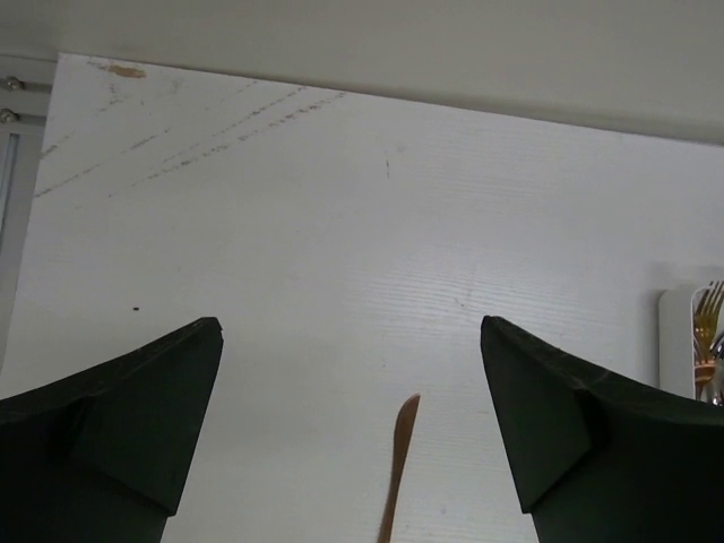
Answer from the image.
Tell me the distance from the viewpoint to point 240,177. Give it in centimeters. 38.1
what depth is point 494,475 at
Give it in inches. 14.9
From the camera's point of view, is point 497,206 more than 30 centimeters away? yes
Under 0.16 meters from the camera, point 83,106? no
